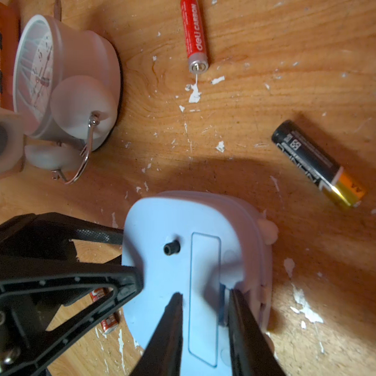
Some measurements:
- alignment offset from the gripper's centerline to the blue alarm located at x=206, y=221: Left by 0.2 centimeters; up by 2.6 centimeters.
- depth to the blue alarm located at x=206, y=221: 10.3 centimeters.
